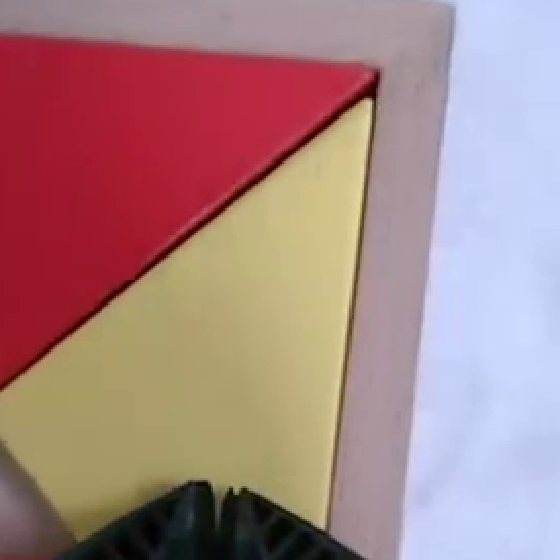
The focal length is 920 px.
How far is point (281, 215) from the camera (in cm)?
12.5
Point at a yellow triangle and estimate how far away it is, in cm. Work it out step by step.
Pixel: (215, 348)
Opposite edges: (172, 254), (331, 451)
Size in pixels = √((331 - 172)² + (451 - 254)²) = 253 px
Actual size ≈ 3.5 cm
Distance = focal length · actual size / size in pixels = 920 · 3.5 / 253 = 12.7 cm
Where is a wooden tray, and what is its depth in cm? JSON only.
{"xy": [417, 254], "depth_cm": 12.8}
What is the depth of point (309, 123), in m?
0.125
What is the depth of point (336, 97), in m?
0.125
